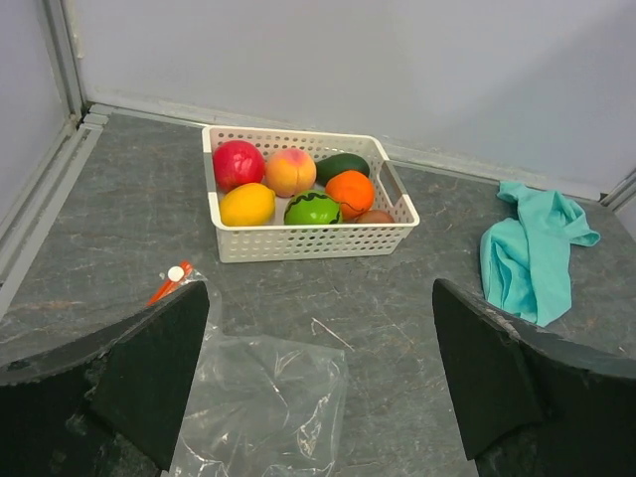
Q1. whether the surface at column 382, row 171 is farther from the viewer than the surface at column 514, row 437
Return a boolean.
A1. True

Q2. What is the distance between the surface at column 522, row 19 and the surface at column 382, row 171, measured point to point, in inches?
A2. As the crow flies, the surface at column 522, row 19 to the surface at column 382, row 171 is 13.6 inches.

Q3. I'm checking: the surface at column 522, row 19 further than 40 inches from the camera? Return a boolean.
A3. False

Q4. Does the surface at column 504, row 445 lie farther from the camera than the surface at column 233, row 232? Return a boolean.
A4. False

